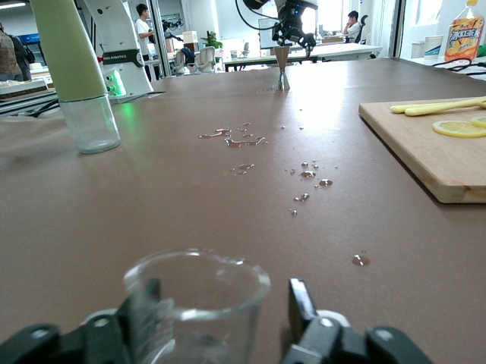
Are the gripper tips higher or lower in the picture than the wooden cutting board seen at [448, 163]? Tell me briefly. In the picture, the gripper tips appear lower than the wooden cutting board seen at [448, 163].
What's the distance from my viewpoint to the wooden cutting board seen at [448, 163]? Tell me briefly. About 0.268m from the camera.
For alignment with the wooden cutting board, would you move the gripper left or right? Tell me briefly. Easy: right.
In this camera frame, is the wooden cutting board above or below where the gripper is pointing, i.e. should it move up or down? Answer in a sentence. Go up to aim at the wooden cutting board.
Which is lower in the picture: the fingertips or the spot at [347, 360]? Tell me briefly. In the picture, the spot at [347, 360] appears lower than the fingertips.
